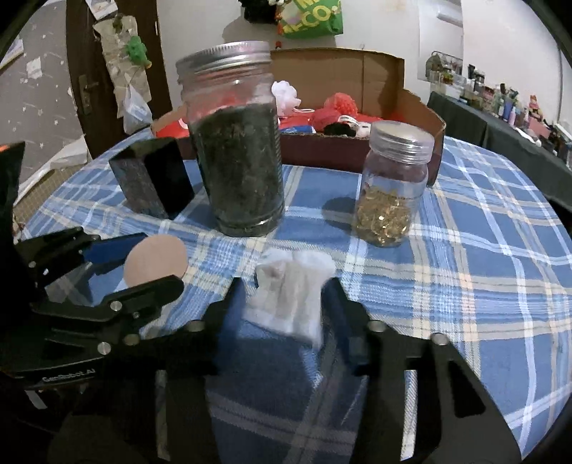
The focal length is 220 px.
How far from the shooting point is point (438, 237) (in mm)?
143

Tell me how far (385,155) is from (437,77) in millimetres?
1340

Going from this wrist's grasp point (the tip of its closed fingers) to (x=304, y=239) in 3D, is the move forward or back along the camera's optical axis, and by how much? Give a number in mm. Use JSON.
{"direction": "forward", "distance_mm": 24}

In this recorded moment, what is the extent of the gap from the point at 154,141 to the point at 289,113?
27.2 cm

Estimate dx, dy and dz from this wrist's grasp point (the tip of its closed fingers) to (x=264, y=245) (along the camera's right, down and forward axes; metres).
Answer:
(-0.014, -0.025, 0.020)

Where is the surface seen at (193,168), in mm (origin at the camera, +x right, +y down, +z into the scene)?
(-108, -71, 242)

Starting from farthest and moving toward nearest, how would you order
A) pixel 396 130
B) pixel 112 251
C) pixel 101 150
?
1. pixel 101 150
2. pixel 112 251
3. pixel 396 130

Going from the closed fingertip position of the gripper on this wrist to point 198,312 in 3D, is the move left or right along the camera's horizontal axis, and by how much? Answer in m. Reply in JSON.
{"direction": "left", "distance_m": 0.051}

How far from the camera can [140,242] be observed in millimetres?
149

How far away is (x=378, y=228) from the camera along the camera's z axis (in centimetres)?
14.0

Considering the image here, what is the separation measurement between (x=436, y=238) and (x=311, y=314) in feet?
0.382

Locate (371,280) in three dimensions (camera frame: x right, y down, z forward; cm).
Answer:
(5.3, 3.2, 12.4)

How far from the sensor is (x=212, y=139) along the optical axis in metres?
0.110

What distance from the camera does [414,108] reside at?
0.773ft

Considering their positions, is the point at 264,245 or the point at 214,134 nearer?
the point at 214,134

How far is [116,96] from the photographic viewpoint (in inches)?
35.16

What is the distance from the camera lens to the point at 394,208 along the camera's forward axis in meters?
0.126

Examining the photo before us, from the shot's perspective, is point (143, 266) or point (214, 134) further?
point (143, 266)

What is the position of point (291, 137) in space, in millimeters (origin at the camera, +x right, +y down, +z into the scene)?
(7, -87, 201)

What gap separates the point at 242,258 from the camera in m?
0.144

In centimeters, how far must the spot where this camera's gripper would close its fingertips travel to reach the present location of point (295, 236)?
4.1

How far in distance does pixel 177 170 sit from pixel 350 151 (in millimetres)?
161

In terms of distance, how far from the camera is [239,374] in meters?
0.089

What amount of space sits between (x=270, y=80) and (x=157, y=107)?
5.663 feet

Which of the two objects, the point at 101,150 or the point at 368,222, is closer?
the point at 368,222

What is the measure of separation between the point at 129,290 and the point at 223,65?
0.418 feet

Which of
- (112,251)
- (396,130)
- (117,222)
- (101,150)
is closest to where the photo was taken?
(396,130)
